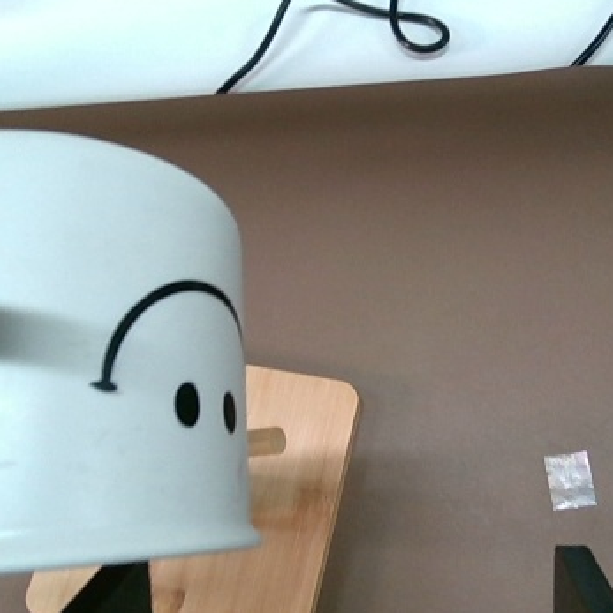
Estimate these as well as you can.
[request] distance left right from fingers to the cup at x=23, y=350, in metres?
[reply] Roughly 0.058 metres to the left.
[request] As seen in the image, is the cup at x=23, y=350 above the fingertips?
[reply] Yes.
